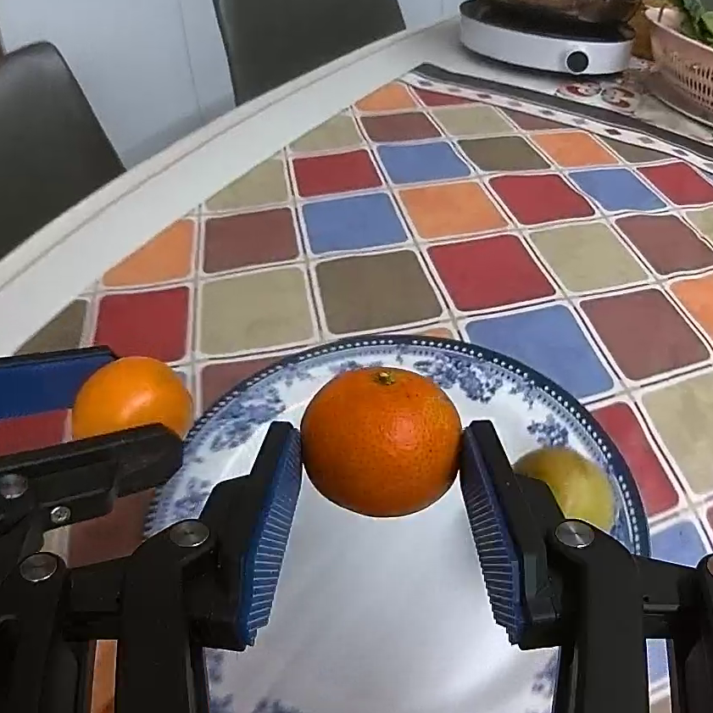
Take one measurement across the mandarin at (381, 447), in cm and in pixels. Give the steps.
Real size ≈ 3.6 cm
Endpoints: (381, 368), (381, 517)
Size in the image = 517 − 368 = 149 px
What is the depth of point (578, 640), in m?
0.054
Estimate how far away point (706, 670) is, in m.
0.048
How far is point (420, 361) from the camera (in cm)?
26.8
